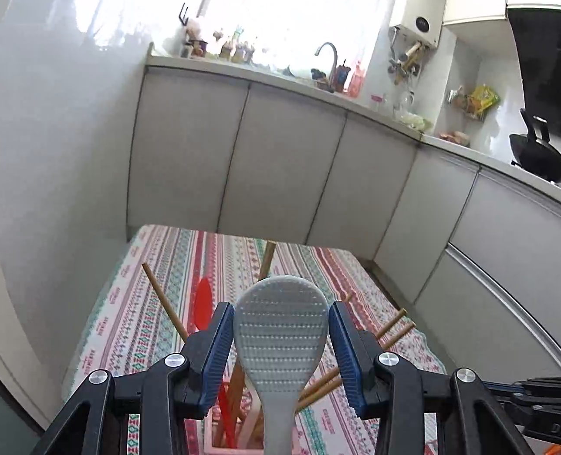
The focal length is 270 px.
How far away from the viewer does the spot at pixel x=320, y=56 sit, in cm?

122.0 cm from the camera.

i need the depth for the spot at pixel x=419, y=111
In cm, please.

Estimated at 146.4 cm.

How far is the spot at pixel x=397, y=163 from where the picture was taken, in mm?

1143 mm or so.

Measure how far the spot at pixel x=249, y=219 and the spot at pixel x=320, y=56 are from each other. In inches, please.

approx 37.8 in

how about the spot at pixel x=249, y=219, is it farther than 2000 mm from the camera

nope

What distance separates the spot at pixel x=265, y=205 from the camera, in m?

Around 1.111 m.

